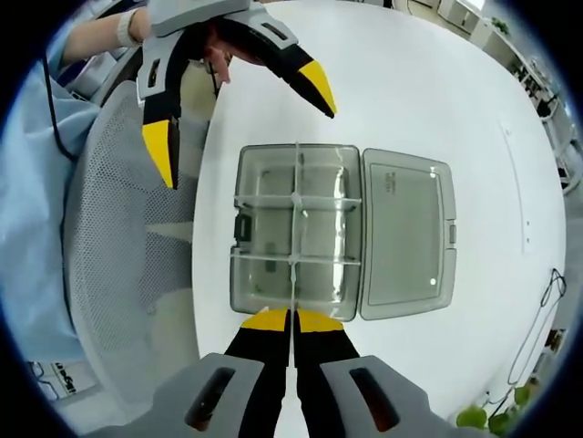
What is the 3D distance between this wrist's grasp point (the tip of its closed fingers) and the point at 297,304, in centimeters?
7.3

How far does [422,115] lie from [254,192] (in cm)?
26.3

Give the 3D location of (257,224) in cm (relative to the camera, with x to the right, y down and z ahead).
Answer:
(-3.9, 0.1, 21.3)

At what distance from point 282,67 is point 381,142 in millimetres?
150

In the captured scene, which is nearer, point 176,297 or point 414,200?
point 414,200

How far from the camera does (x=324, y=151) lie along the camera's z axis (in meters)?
0.174

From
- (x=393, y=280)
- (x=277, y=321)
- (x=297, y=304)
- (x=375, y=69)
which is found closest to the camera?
(x=277, y=321)

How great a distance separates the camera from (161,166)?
0.101 m

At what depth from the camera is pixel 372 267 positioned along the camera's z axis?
0.543 ft

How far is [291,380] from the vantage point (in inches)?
7.36

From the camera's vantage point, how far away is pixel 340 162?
0.194m

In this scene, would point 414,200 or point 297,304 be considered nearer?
point 414,200

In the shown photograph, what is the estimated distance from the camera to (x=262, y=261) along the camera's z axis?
0.208 m

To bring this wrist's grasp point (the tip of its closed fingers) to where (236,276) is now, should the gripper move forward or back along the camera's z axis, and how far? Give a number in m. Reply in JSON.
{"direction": "forward", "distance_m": 0.039}

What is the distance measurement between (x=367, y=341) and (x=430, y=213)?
161mm

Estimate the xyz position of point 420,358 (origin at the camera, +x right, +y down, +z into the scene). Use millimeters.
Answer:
(172, 181, 167)

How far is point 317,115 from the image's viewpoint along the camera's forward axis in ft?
0.718

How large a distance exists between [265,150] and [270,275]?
0.131 metres

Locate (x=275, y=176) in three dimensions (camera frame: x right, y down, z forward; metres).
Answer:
(-0.019, -0.054, 0.216)

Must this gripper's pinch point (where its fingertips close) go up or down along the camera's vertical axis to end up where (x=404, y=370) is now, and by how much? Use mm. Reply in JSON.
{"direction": "down", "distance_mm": 136}

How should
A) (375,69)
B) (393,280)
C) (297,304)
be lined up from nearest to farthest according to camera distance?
1. (393,280)
2. (297,304)
3. (375,69)

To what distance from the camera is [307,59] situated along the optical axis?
0.353 feet

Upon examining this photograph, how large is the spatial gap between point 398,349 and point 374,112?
30.8 cm

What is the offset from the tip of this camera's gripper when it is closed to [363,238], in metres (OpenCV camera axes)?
(0.057, -0.049, 0.031)

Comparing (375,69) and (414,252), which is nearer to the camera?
(414,252)

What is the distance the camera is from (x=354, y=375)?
0.165 feet

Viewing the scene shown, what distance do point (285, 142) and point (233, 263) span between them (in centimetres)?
15.1
